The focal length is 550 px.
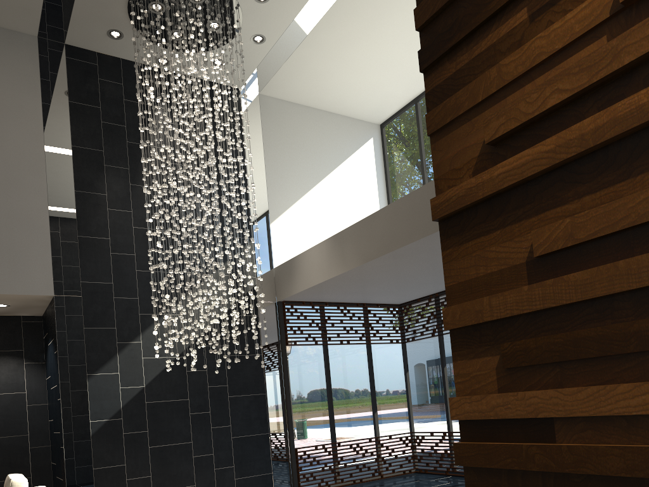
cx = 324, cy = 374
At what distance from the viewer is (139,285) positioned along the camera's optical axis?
6916 millimetres

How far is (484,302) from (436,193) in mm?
282

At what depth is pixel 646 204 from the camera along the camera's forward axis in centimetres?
80

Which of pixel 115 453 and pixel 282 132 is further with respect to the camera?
pixel 282 132

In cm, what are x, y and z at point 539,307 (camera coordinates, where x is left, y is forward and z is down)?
(-37, 95, -12)

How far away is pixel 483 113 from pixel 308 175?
7888mm

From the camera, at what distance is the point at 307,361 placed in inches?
321

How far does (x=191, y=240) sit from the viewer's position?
662 cm

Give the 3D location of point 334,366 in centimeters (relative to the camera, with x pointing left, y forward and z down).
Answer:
(-16, 840, -13)

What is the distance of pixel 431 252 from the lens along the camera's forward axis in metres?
5.93

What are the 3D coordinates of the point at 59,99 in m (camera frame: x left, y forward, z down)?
(3.21, 6.61, -3.33)

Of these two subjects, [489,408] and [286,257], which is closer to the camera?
[489,408]

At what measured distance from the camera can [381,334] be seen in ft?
29.4

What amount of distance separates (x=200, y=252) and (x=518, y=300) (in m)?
5.64

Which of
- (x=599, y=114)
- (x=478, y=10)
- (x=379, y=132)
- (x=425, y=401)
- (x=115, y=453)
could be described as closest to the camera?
(x=599, y=114)

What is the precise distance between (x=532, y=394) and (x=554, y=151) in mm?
409

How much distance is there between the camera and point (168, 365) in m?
6.07

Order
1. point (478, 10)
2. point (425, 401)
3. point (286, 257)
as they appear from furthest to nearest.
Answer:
1. point (425, 401)
2. point (286, 257)
3. point (478, 10)

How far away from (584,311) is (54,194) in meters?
6.95

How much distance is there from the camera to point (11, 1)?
235 inches

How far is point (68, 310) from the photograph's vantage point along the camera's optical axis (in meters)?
6.44

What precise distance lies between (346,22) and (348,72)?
41.2 inches
